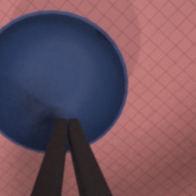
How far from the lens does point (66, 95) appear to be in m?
0.246

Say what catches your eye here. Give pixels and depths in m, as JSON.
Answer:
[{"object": "bowl", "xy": [51, 78], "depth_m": 0.234}]

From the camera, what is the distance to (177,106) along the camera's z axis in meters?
0.278

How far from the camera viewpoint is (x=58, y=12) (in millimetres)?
170

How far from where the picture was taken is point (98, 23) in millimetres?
222

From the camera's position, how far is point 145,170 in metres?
0.309

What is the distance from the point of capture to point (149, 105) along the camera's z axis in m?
0.272

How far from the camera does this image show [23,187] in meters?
0.294

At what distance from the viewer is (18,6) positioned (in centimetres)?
20.0
